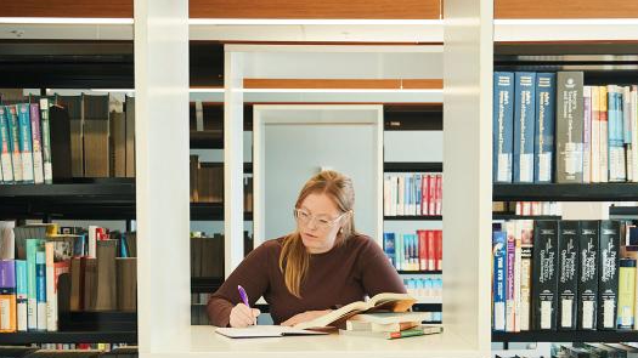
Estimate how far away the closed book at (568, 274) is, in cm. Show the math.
Endpoints: (568, 220), (566, 329)
Real size ≈ 26.9 cm
Size in the image = √((568 − 566)² + (329 − 220)²) = 109 px
Focal length ≈ 740 px
Distance = focal length × real size ÷ size in the image = 740 × 26.9 ÷ 109 = 182.6 cm
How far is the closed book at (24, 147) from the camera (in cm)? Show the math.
Endpoints: (22, 103), (27, 182)
Real size ≈ 20.1 cm
Size in the image = √((27 − 22)² + (182 − 103)²) = 79 px
Distance = focal length × real size ÷ size in the image = 740 × 20.1 ÷ 79 = 188.3 cm
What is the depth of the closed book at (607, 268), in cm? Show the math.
Endpoints: (610, 220), (608, 329)
Real size ≈ 27.0 cm
Size in the image = √((610 − 608)² + (329 − 220)²) = 109 px
Distance = focal length × real size ÷ size in the image = 740 × 27.0 ÷ 109 = 183.3 cm
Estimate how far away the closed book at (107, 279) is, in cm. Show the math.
Endpoints: (107, 239), (106, 311)
Real size ≈ 19.1 cm
Size in the image = √((107 − 106)² + (311 − 239)²) = 72 px
Distance = focal length × real size ÷ size in the image = 740 × 19.1 ÷ 72 = 196.3 cm
